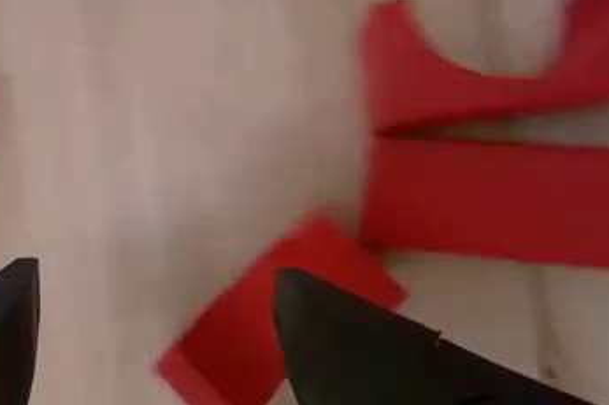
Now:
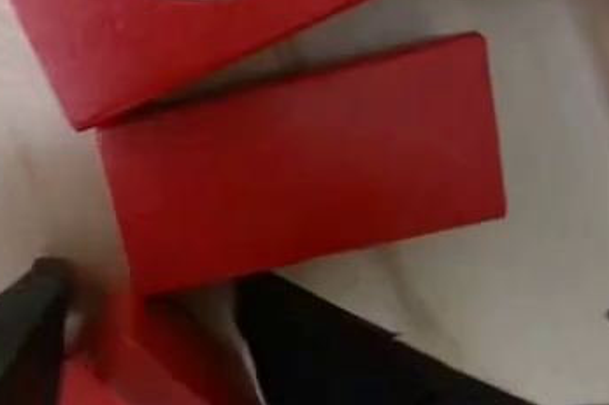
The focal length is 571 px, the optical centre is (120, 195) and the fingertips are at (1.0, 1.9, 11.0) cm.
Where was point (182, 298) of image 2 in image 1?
[385, 250]
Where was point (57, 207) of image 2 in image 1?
[324, 178]
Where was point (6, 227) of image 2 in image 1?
[292, 178]
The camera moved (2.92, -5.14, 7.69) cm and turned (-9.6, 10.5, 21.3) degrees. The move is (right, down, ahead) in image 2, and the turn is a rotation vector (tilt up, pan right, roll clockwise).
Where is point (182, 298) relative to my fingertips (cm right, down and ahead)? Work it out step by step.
In image 1: (385, 250)
Lens distortion: small
Corrected for the turn = (385, 250) rotated by (9.6, -10.5, -21.3) degrees = (255, 79)
Disparity in y = 79 − 298 = -219 px
Pixels from centre = 79 − 195 = -116 px
Depth = (focal length × move down − pixels from centre × move ahead) / disparity = (571 × (-5.14) − (-116) × 7.69) / (-219) = (-2934.94 − (-892.04)) / (-219) = -2042.9 / (-219) = 9.3 cm
Right of the camera = (x − centre x) × depth / focal length = (182 − 120) × 9.3 / 571 = 1.0 cm
Down from the camera = (y − centre y) × depth / focal length = (298 − 195) × 9.3 / 571 = 1.7 cm
From the fingertips = (right, down, depth) − fingertips = (1.0, 1.7, 9.3) − (1.0, 1.9, 11.0) = (0.0, -0.2, -1.7) cm
Between the fingers? yes
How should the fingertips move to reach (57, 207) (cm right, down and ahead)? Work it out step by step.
In image 1: (324, 178)
Lens distortion: small
Corrected for the turn = (324, 178) rotated by (9.6, -10.5, -21.3) degrees = (181, 32)
Disparity in y = 32 − 207 = -175 px
Pixels from centre = 32 − 195 = -163 px
Depth = (focal length × move down − pixels from centre × move ahead) / disparity = (571 × (-5.14) − (-163) × 7.69) / (-175) = (-2934.94 − (-1253.47)) / (-175) = -1681.47 / (-175) = 9.6 cm
Right of the camera = (x − centre x) × depth / focal length = (57 − 120) × 9.6 / 571 = -1.1 cm
Down from the camera = (y − centre y) × depth / focal length = (207 − 195) × 9.6 / 571 = 0.2 cm
From the fingertips = (right, down, depth) − fingertips = (-1.1, 0.2, 9.6) − (1.0, 1.9, 11.0) = (-2.1, -1.7, -1.4) cm
Between the fingers? no
